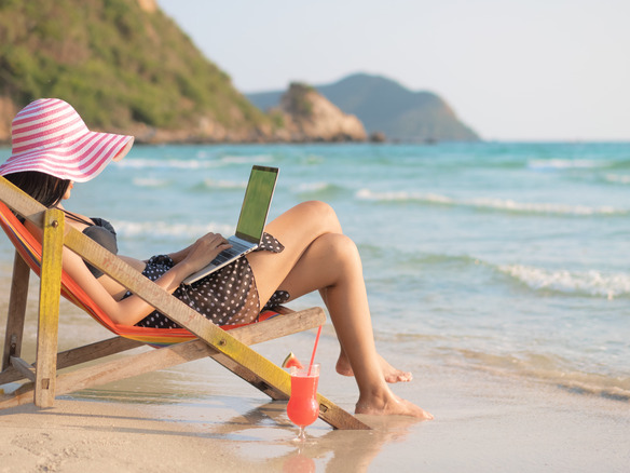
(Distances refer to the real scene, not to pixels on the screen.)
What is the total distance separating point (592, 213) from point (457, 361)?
30.3ft

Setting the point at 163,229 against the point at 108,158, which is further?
the point at 163,229

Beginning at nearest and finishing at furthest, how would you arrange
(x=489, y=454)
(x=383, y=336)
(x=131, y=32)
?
(x=489, y=454), (x=383, y=336), (x=131, y=32)

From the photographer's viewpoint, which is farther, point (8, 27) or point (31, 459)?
point (8, 27)

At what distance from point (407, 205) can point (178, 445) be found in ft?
37.6

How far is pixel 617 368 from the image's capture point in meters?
3.93

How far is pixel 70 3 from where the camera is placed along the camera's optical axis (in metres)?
58.6

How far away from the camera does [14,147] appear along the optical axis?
2.70 metres

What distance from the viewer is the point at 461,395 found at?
3453 millimetres

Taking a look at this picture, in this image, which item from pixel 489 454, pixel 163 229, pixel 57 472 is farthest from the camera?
pixel 163 229

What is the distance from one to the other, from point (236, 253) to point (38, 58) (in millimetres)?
54700

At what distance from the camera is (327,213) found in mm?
2908

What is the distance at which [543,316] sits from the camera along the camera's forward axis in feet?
16.8

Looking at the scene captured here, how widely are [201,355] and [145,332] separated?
0.21 meters

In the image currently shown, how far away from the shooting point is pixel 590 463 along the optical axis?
2.56 metres

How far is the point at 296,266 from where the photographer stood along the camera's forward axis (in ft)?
9.39

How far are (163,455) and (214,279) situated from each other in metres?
0.62

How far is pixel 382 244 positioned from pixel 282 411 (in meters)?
5.60

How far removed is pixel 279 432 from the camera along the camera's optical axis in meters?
2.77

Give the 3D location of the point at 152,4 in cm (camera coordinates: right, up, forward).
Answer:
(-1432, 2041, 6935)

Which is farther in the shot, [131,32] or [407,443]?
[131,32]

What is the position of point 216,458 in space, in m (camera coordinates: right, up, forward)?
(-0.31, -0.69, 2.45)

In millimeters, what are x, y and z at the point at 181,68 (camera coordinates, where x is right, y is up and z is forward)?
(-11410, 14366, 67344)
